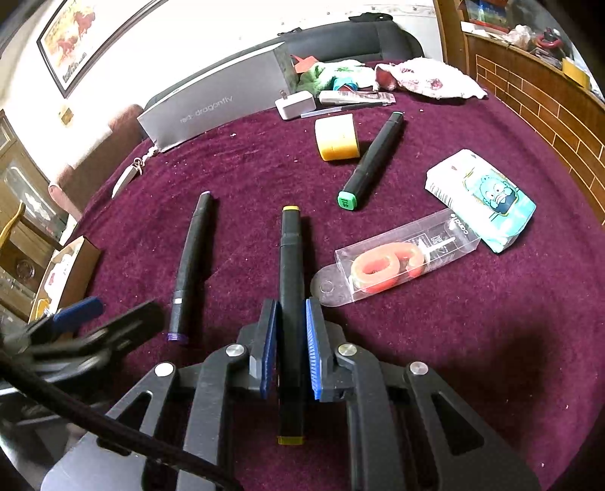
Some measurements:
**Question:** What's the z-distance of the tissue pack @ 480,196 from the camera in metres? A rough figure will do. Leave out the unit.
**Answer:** 0.11

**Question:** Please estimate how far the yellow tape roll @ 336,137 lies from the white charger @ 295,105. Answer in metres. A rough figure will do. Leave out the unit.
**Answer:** 0.14

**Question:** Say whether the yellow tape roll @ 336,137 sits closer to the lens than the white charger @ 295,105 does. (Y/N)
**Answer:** Y

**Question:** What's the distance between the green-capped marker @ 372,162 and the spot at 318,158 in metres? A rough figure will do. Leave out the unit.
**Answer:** 0.06

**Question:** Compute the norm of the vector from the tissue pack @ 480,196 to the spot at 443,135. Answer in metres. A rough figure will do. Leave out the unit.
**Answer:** 0.11

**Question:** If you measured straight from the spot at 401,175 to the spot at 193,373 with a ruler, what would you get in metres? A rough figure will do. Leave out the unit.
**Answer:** 0.19

